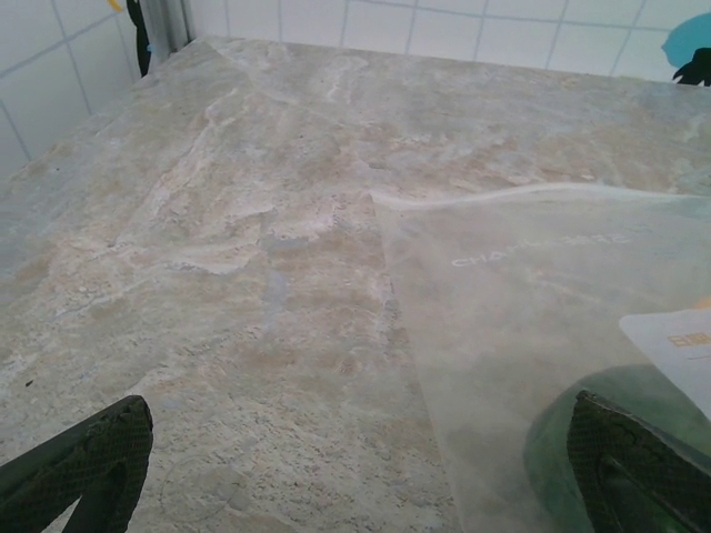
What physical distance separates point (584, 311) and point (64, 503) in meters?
0.202

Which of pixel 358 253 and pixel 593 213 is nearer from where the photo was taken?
pixel 358 253

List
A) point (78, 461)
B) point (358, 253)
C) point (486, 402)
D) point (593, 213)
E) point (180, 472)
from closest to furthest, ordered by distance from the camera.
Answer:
point (78, 461)
point (180, 472)
point (486, 402)
point (358, 253)
point (593, 213)

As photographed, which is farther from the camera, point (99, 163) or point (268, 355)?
point (99, 163)

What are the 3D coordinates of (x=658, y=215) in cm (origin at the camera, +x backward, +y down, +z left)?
(-25.9, -3.2, -18.3)

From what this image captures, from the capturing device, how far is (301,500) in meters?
0.135

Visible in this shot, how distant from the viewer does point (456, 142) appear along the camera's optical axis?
12.28 inches

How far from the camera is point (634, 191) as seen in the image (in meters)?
0.278

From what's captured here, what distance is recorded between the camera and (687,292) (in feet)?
0.696

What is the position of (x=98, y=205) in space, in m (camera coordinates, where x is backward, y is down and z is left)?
(-0.238, -0.035, 0.141)

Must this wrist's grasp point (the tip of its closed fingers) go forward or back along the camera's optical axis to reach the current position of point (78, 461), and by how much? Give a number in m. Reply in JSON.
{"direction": "back", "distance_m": 0.024}

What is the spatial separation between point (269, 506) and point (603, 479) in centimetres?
9.5

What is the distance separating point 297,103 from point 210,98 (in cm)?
6.9

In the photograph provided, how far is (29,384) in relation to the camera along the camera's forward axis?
159mm

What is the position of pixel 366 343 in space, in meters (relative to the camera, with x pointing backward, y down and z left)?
(-0.180, 0.031, -0.005)

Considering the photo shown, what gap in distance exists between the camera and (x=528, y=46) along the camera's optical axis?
0.466 meters

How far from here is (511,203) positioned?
26.0cm

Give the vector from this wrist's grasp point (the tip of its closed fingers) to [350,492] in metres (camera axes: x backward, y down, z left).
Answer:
(-0.042, 0.038, 0.003)

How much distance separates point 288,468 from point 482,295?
115mm

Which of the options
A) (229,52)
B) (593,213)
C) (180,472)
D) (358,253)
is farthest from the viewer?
(229,52)

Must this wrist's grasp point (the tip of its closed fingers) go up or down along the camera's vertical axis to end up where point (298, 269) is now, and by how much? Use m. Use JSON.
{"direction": "up", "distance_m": 0.033}

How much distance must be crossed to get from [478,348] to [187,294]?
0.129m

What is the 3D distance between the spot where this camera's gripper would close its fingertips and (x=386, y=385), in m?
0.073

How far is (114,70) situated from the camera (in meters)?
0.425

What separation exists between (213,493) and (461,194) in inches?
8.05

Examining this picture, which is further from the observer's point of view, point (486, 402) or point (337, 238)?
point (337, 238)

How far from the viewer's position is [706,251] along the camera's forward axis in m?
0.236
